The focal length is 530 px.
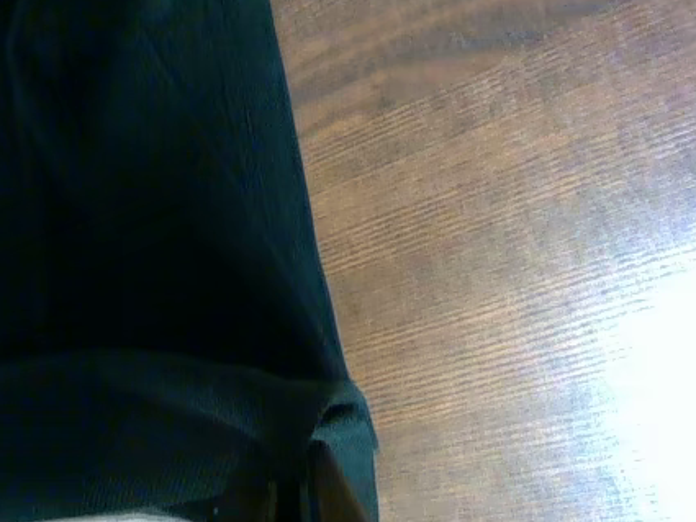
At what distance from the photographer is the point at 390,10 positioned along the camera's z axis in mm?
157

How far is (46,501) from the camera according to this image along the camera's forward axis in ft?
0.648

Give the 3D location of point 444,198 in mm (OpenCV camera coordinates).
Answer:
(28, -18, 163)

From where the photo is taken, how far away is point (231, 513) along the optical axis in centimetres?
6.3

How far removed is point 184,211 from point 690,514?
0.181 meters

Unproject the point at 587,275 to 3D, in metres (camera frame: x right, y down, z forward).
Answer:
(0.068, 0.004, 0.161)

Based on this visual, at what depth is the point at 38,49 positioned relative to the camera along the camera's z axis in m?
0.166

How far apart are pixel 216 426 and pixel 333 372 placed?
0.045 meters

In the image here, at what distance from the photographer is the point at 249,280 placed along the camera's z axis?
173 mm

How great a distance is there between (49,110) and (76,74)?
0.052ft

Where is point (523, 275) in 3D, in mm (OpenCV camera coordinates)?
(51, 4, 164)

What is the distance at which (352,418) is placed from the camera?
0.578 feet

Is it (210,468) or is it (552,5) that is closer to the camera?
(552,5)

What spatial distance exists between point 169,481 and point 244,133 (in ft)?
0.420

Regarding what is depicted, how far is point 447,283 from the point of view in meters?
0.167

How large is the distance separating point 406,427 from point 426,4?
13.0 centimetres

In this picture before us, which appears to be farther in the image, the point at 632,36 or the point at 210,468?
the point at 210,468

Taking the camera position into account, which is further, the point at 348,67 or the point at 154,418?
the point at 154,418

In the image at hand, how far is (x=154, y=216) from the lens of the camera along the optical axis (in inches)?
6.82

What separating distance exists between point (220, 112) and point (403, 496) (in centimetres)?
14.1

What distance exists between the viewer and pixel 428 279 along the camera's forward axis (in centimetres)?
16.8
